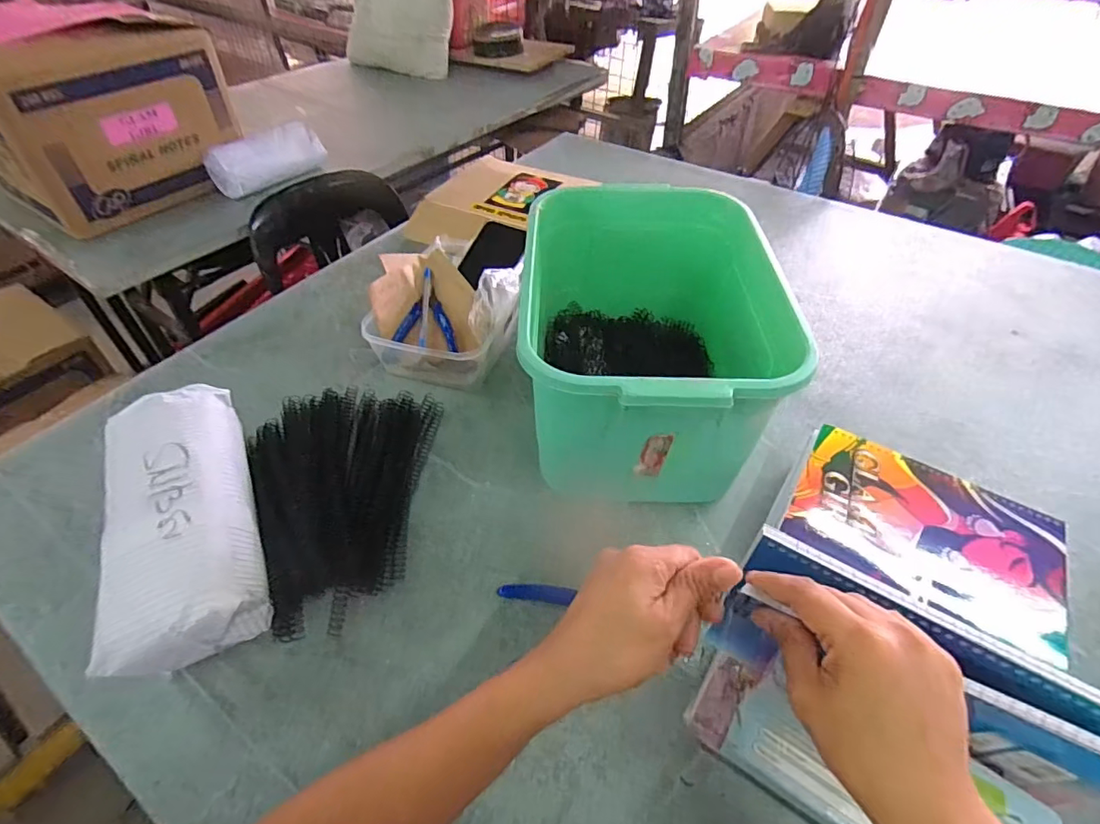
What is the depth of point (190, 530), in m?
0.424
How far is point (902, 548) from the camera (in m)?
0.423
